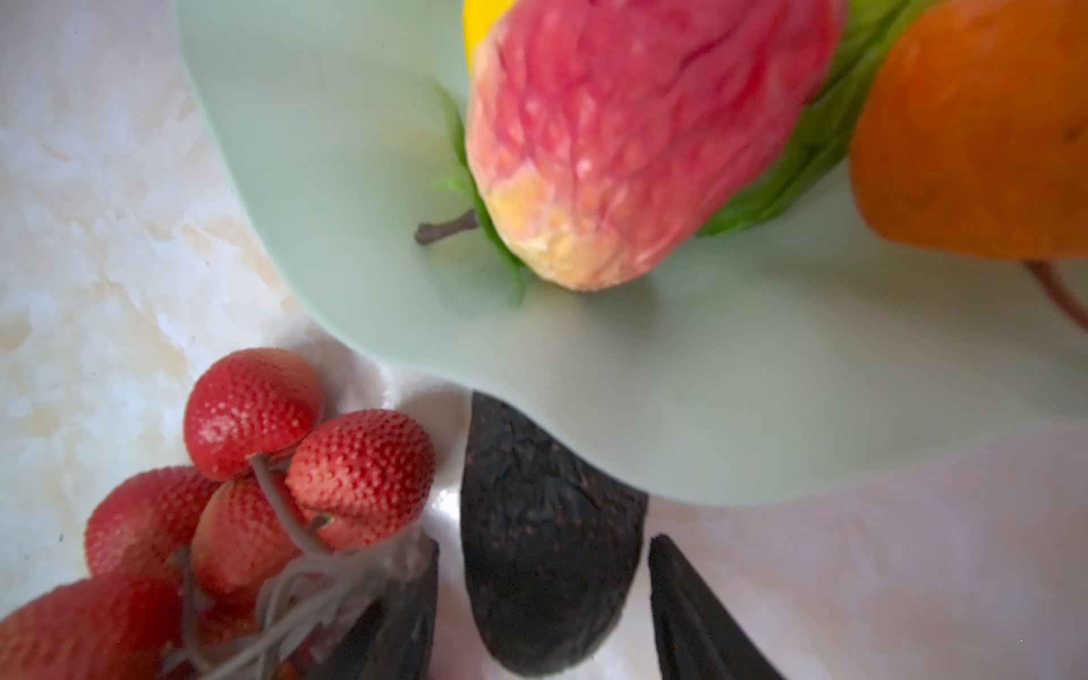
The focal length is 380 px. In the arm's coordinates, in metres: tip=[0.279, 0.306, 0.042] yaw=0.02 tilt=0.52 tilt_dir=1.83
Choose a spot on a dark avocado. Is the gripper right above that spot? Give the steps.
Dark avocado: pixel (553, 520)
Going straight down, the gripper lands at: (536, 557)
Offset right in the image: about 0.005 m
Offset up in the image: about 0.015 m
Image right, in the arm's axes = (cos(yaw), sin(yaw)) = (cos(0.02), sin(0.02)) = (1.000, 0.020)
Image up, in the arm's axes = (-sin(yaw), cos(yaw)) = (-0.020, 1.000)
Move = offset right * image right + offset up * image up = 0.005 * (1.000, 0.020) + 0.015 * (-0.020, 1.000) = (0.005, 0.015) m
New position = tip + move = (0.279, 0.306) + (0.005, 0.015) = (0.284, 0.321) m
Distance to move = sqrt(0.005^2 + 0.015^2) = 0.016 m
Lined up (within 0.02 m)? 0.016 < 0.02, so yes
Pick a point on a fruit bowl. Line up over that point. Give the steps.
Fruit bowl: pixel (810, 355)
Going straight down, the gripper lands at: (536, 557)
Offset right in the image: about 0.056 m
Offset up in the image: about 0.047 m
Image right, in the arm's axes = (cos(yaw), sin(yaw)) = (cos(0.02), sin(0.02)) = (1.000, 0.020)
Image up, in the arm's axes = (-sin(yaw), cos(yaw)) = (-0.020, 1.000)
Move = offset right * image right + offset up * image up = 0.056 * (1.000, 0.020) + 0.047 * (-0.020, 1.000) = (0.055, 0.048) m
New position = tip + move = (0.279, 0.306) + (0.055, 0.048) = (0.334, 0.354) m
Distance to move = sqrt(0.055^2 + 0.048^2) = 0.073 m
Lined up before the move (within 0.02 m)? 0.073 >= 0.02, so no
